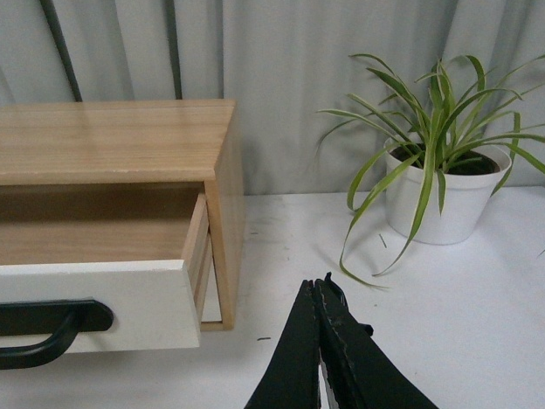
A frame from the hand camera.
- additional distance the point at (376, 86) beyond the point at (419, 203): 13 cm.
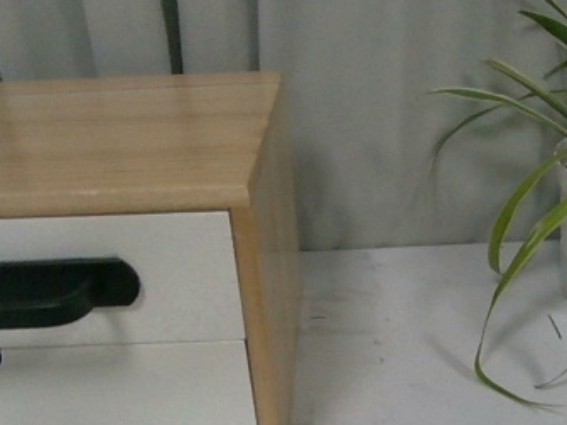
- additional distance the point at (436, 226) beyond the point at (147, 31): 10 cm.
